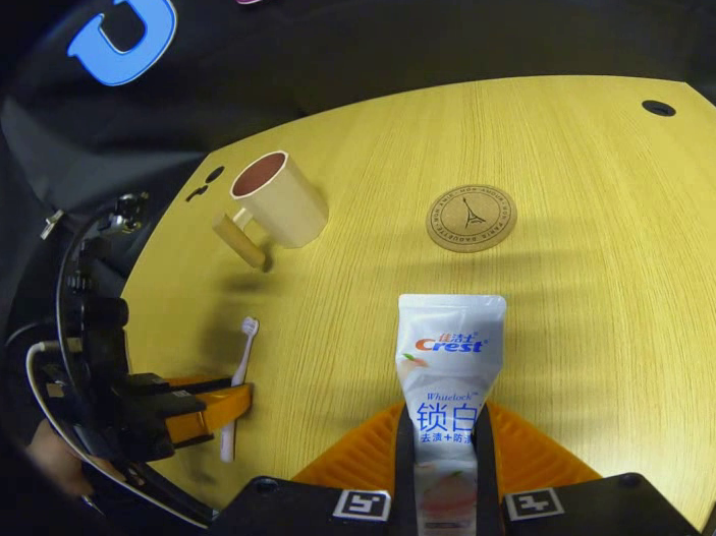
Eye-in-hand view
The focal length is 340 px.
Distance of the cup near (279, 199) relative to the white toothpaste tube near (448, 369)? Answer in centimeters.
The white toothpaste tube near (448, 369) and the cup near (279, 199) sit about 26.7 centimetres from each other.
What distance separates the point at (701, 348) from the coaster near (472, 217)? Answer in centimeters.
Going straight from the point at (701, 348) to the coaster near (472, 217) covers 25.4 centimetres.
Distance from camera to the coaster near (472, 217): does it exceed 20 centimetres?
yes
Give me the depth of the point at (275, 448). Answer in centimeters.
The point at (275, 448) sits 25.5 centimetres from the camera.
Say the depth of the cup near (279, 199). Answer in centimeters.
The estimated depth of the cup near (279, 199) from the camera is 32.9 centimetres.
Measure the point at (255, 240) to the point at (364, 490), straight line. Answer in centimeters.
The actual distance between the point at (255, 240) and the point at (364, 490) is close to 40.3 centimetres.
At what distance from the camera does the white toothpaste tube near (448, 369) appear? Answer in centimeters.
The camera sees the white toothpaste tube near (448, 369) at a depth of 12.6 centimetres.
How far is the point at (412, 60) from where the picture was taken? Answer in centimeters.
In this image, the depth of the point at (412, 60) is roughly 44.5 centimetres.
